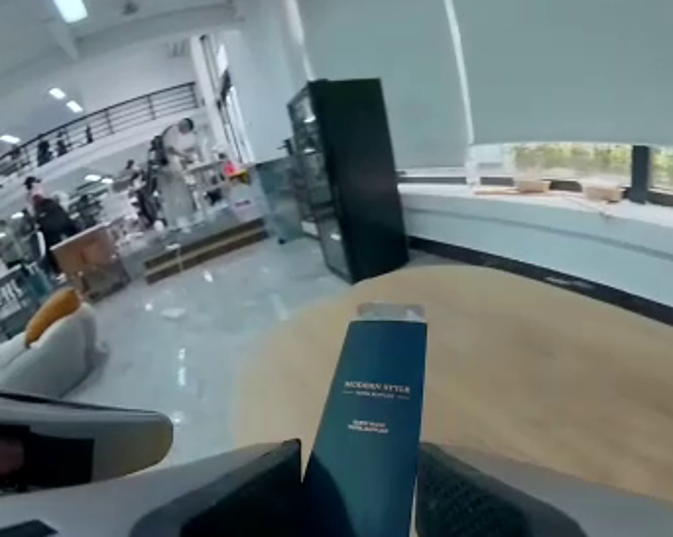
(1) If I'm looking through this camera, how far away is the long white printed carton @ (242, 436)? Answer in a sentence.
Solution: This photo doesn't show any long white printed carton.
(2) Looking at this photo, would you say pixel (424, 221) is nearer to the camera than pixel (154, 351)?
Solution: Nope
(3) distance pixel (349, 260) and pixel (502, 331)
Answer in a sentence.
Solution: In the real scene, pixel (349, 260) and pixel (502, 331) are separated by 1.25 meters, point to point.
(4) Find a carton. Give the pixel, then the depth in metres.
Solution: (359, 453), 0.09 meters
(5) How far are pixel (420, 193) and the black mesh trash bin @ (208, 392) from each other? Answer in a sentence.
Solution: There isn't a black mesh trash bin in this view.
